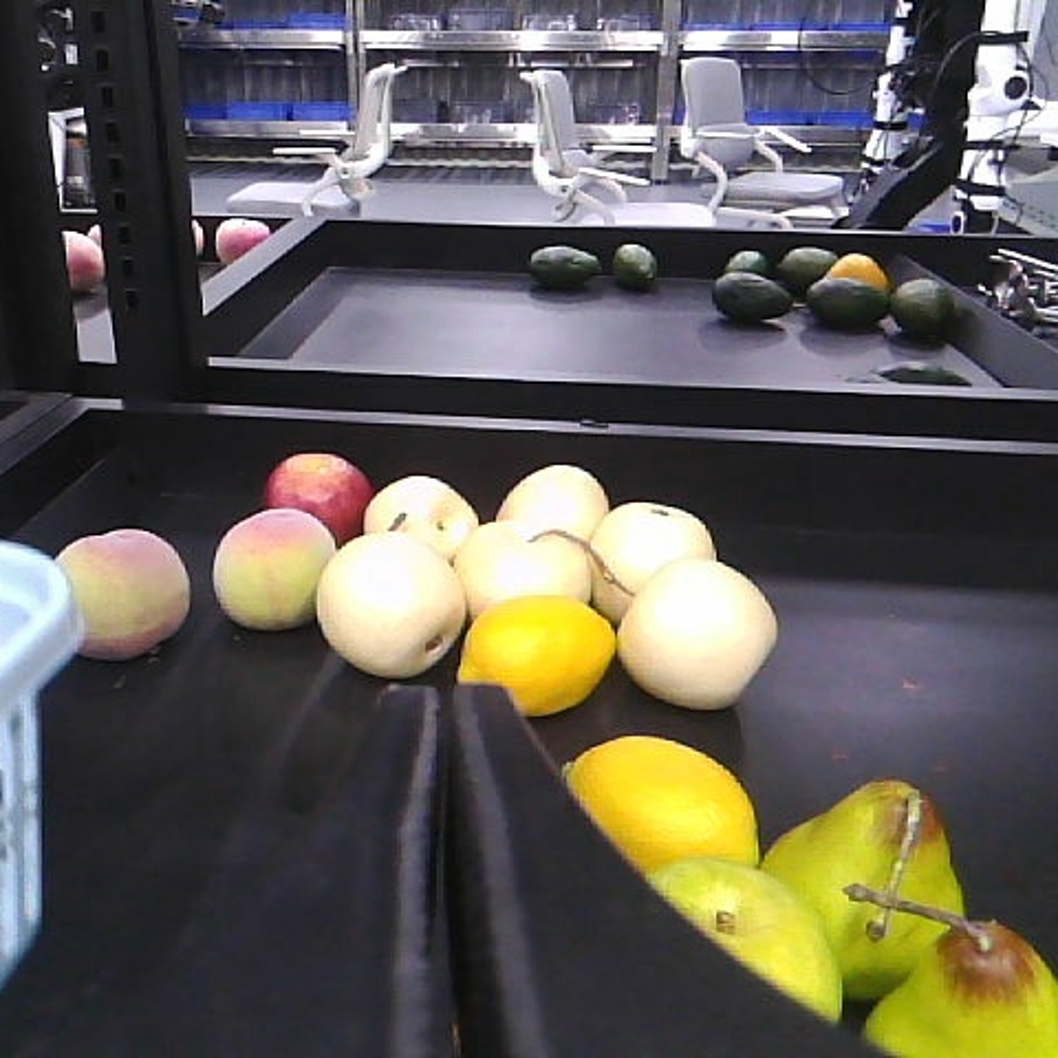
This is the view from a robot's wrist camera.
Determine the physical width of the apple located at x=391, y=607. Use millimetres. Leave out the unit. 83
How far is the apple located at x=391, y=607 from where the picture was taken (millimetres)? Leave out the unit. 599
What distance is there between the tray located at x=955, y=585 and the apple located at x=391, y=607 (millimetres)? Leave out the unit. 400
